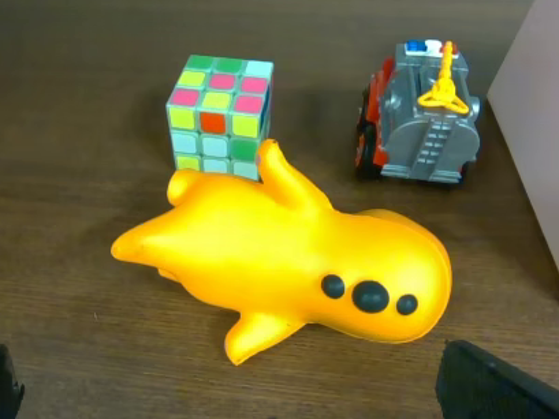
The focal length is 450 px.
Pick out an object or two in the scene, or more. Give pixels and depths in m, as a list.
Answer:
- colour cube [220, 111]: 0.249 m
- yellow toy [293, 266]: 0.188 m
- small toy truck [421, 113]: 0.236 m

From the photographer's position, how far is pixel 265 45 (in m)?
0.400

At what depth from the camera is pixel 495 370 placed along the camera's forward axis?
8.1 centimetres

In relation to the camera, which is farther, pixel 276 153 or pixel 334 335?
pixel 334 335

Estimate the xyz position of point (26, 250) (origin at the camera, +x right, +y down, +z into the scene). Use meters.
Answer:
(-0.148, 0.024, 0.245)

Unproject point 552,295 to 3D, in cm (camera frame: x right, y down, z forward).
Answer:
(14.4, 4.6, 25.0)

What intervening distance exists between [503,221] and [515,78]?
10.6 centimetres

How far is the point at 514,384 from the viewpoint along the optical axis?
0.076 metres

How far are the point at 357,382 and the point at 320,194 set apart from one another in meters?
0.091

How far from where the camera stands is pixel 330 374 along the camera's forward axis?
0.213 metres

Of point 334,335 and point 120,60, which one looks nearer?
point 334,335

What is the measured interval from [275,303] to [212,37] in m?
0.295

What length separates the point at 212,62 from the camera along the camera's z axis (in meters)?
0.280

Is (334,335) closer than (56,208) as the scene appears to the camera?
Yes

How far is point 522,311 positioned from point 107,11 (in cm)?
43.6

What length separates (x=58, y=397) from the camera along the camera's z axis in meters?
0.195

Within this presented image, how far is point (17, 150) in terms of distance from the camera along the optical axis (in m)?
0.297

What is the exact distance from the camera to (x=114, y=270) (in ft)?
0.789
